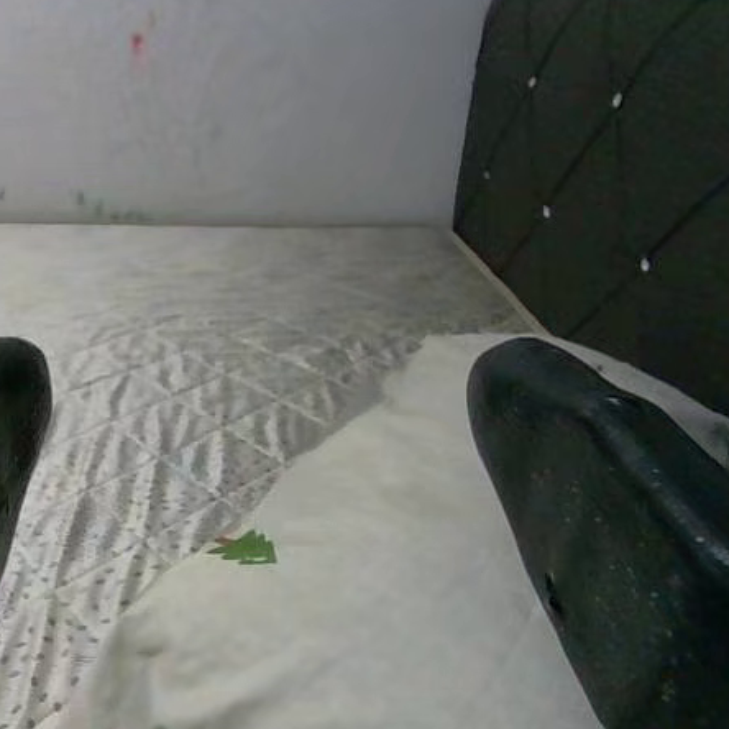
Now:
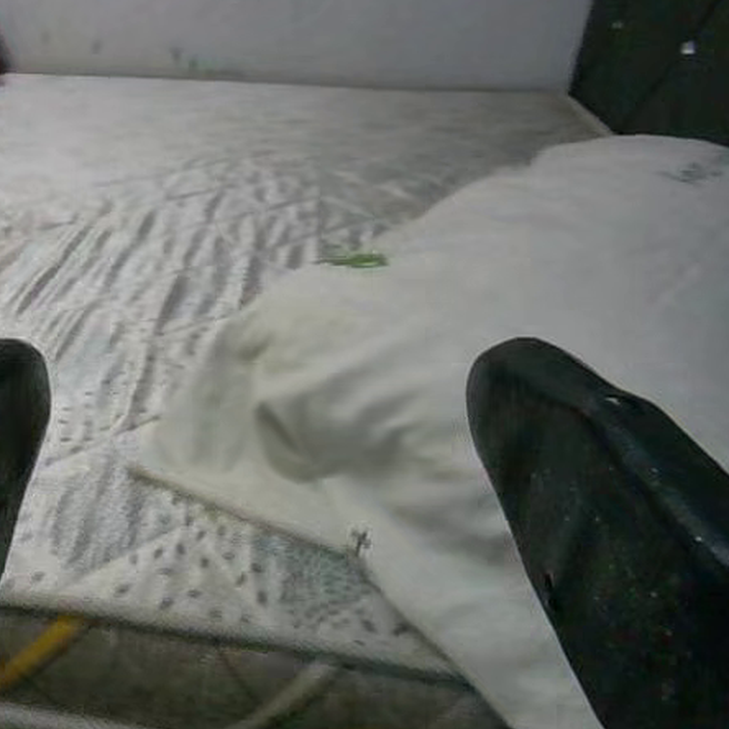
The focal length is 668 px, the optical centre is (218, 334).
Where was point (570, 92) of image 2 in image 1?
[454, 229]
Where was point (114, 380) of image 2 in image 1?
[12, 656]
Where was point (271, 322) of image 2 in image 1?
[165, 624]
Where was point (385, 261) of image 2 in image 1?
[273, 555]
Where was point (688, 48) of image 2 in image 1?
[547, 212]
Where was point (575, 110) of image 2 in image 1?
[460, 248]
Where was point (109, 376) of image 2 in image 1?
[7, 652]
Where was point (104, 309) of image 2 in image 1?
hidden
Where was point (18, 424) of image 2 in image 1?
on the gripper
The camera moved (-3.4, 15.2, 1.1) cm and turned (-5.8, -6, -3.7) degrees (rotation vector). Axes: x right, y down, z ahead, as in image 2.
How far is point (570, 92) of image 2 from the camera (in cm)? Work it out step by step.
Match in image 1: (454, 229)
Lens distortion: small
Without the rotation = (454, 229) rotated by (5.8, 6, 3.7) degrees = (551, 171)
Shift in y = 171 − 92 = 79 px
Pixels from centre = 171 − 334 = -163 px
Depth = (focal length × move down − pixels from centre × move ahead) ÷ shift = (668 × 15.2 − (-163) × 1.1) ÷ 79 = (10153.6 − (-179.3)) ÷ 79 = 10332.9 ÷ 79 = 130.8 cm
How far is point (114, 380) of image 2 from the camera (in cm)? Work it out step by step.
Match in image 1: (12, 656)
Lens distortion: small
Without the rotation = (12, 656) rotated by (5.8, 6, 3.7) degrees = (76, 558)
Shift in y = 558 − 380 = 178 px
Pixels from centre = 558 − 334 = 224 px
Depth = (focal length × move down − pixels from centre × move ahead) ÷ shift = (668 × 15.2 − 224 × 1.1) ÷ 178 = (10153.6 − 246.4) ÷ 178 = 9907.2 ÷ 178 = 55.7 cm
